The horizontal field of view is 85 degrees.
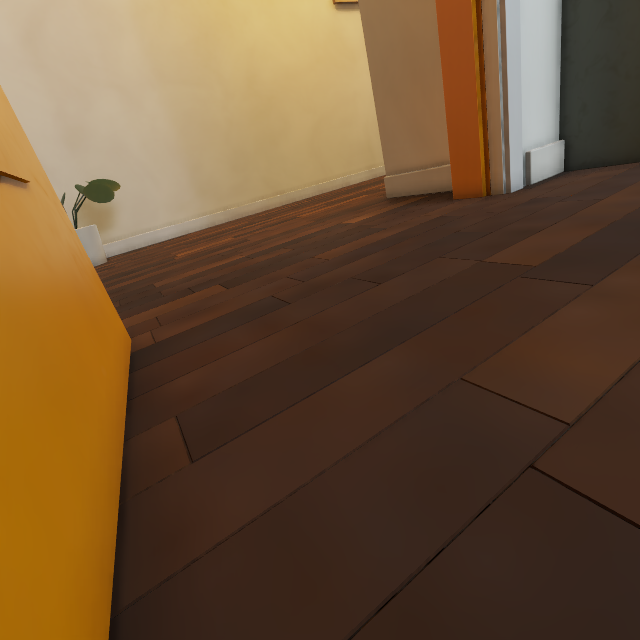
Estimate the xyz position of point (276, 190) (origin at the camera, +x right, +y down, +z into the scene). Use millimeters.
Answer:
(-285, -850, 2266)

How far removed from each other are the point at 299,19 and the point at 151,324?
245.2 centimetres

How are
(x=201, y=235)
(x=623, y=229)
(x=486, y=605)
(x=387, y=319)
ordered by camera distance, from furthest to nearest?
(x=201, y=235) → (x=623, y=229) → (x=387, y=319) → (x=486, y=605)

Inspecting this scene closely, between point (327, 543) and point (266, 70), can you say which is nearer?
point (327, 543)

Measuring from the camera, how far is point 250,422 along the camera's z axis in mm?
225

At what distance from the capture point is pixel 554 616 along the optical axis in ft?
0.34

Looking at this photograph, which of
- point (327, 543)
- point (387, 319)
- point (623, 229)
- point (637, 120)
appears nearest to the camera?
point (327, 543)

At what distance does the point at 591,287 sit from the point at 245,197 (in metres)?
2.15

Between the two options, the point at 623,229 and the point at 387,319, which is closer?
the point at 387,319

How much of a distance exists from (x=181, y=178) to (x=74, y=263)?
6.310 ft

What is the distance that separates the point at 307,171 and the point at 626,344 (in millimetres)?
2389

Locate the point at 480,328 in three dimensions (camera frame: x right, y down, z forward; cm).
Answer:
(12.1, 0.6, 26.1)

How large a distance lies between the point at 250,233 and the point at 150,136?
3.662 ft

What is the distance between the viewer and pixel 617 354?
0.650 feet

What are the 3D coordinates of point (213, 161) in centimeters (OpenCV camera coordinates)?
(-62.8, -93.5, 203.6)

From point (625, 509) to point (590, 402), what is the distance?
6.0cm

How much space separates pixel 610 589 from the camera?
10.5 cm

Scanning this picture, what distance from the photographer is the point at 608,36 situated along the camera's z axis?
0.66m

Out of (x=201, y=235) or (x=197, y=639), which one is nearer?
(x=197, y=639)

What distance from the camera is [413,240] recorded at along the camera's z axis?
1.840 feet

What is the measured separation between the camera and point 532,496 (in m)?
0.14

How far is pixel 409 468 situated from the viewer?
0.16 metres

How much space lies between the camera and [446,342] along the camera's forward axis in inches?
10.03
